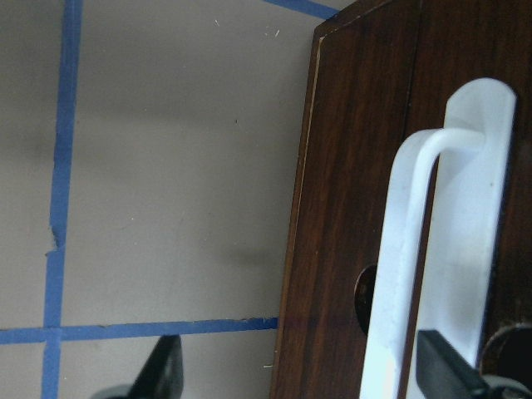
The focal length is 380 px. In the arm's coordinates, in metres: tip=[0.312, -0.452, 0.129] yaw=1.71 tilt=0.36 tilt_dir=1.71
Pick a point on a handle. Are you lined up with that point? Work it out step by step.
Handle: at (471, 145)
Spot straight below the gripper: (219, 263)
Gap right in the image: about 0.059 m
Gap up in the image: about 0.080 m
Image right, in the arm's axes = (cos(yaw), sin(yaw)) = (cos(1.71), sin(1.71)) = (-0.139, 0.990)
Image up, in the arm's axes = (-sin(yaw), cos(yaw)) = (-0.990, -0.139)
Move = gap right * image right + gap up * image up = 0.059 * (-0.139, 0.990) + 0.080 * (-0.990, -0.139) = (-0.087, 0.047) m
Target = tip + move = (0.312, -0.452) + (-0.087, 0.047) = (0.225, -0.405) m
Distance to move = sqrt((-0.087)^2 + 0.047^2) = 0.099 m
Lined up (within 0.02 m)? 0.099 >= 0.02, so no
